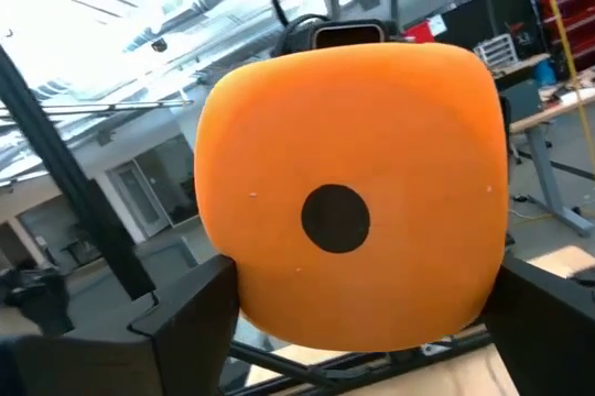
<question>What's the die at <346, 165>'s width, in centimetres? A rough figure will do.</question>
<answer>I'd say 7 cm.</answer>
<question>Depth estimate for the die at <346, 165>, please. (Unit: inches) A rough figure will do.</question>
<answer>Maybe 3 in.</answer>
